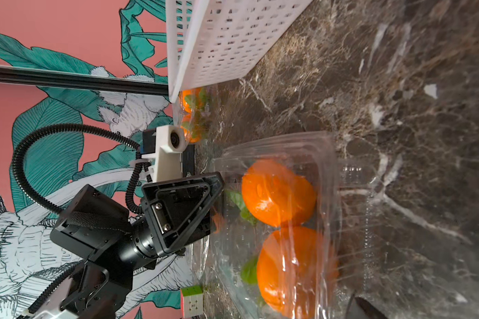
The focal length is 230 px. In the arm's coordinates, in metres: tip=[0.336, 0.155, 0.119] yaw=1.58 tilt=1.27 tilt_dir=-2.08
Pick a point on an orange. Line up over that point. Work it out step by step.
Orange: pixel (278, 194)
Going straight down, the gripper lands at: (412, 275)
Offset right in the image ≈ -0.072 m
Offset up in the image ≈ 0.041 m
Image right, in the arm's axes = (cos(yaw), sin(yaw)) = (cos(1.58), sin(1.58)) = (-0.009, 1.000)
Image up, in the arm's axes = (-sin(yaw), cos(yaw)) = (-1.000, -0.009)
Move = offset right · image right + offset up · image up = -0.072 · (-0.009, 1.000) + 0.041 · (-1.000, -0.009) = (-0.040, -0.072) m
Target = tip + move = (0.336, 0.155) + (-0.040, -0.072) = (0.296, 0.083) m
Distance to move = √((-0.040)² + (-0.072)²) = 0.082 m
Lined up before the move (within 0.02 m)? 0.082 ≥ 0.02, so no
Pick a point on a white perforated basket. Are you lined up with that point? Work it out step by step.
White perforated basket: pixel (230, 8)
Going straight down, the gripper lands at: (412, 275)
Offset right in the image ≈ -0.058 m
Offset up in the image ≈ 0.164 m
Image right, in the arm's axes = (cos(yaw), sin(yaw)) = (cos(1.58), sin(1.58)) = (-0.009, 1.000)
Image up, in the arm's axes = (-sin(yaw), cos(yaw)) = (-1.000, -0.009)
Move = offset right · image right + offset up · image up = -0.058 · (-0.009, 1.000) + 0.164 · (-1.000, -0.009) = (-0.163, -0.059) m
Target = tip + move = (0.336, 0.155) + (-0.163, -0.059) = (0.173, 0.096) m
Distance to move = √((-0.163)² + (-0.059)²) = 0.173 m
Lined up (within 0.02 m)? 0.173 ≥ 0.02, so no
